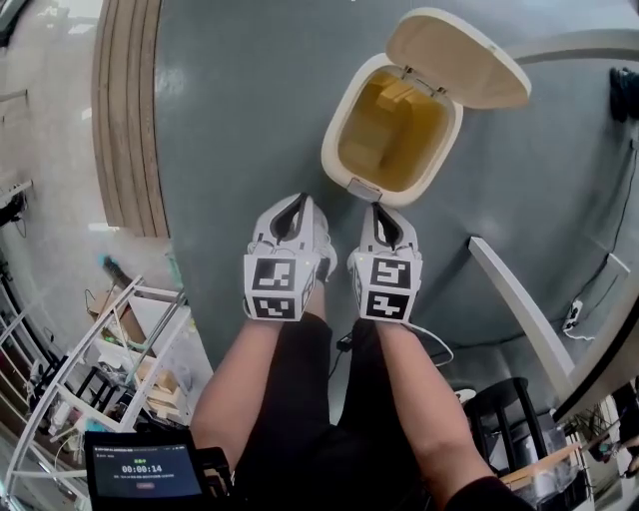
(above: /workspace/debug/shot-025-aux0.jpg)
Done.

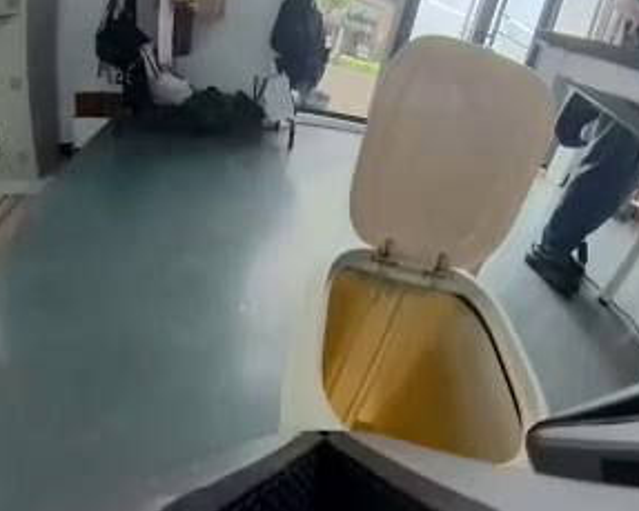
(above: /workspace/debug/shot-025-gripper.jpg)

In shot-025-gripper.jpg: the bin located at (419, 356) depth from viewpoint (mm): 444
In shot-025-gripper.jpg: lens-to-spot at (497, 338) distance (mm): 314
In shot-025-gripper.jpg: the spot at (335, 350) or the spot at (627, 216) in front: spot at (335, 350)
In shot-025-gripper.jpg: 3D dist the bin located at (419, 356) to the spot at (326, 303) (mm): 230
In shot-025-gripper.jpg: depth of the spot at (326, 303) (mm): 285
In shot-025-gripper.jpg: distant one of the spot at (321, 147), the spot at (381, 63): spot at (381, 63)
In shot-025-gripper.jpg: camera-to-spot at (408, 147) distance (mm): 309
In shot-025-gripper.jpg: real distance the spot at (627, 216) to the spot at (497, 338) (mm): 4626
